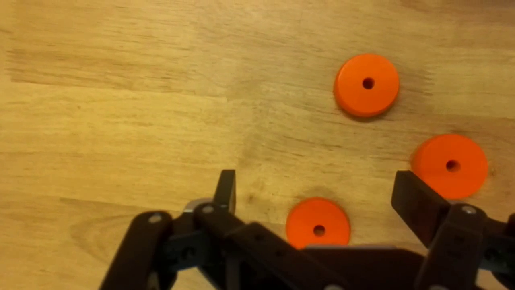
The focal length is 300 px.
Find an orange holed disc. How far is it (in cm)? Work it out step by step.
Position in the image: (317, 222)
Edges: (286, 224), (348, 219)
Size in pixels = √((348 - 286)² + (224 - 219)²) = 62 px
Real size ≈ 3.5 cm
Depth = focal length × real size / size in pixels = 300 × 3.5 / 62 = 16.9 cm
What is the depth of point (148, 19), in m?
0.199
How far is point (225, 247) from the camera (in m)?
0.095
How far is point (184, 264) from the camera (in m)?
0.114
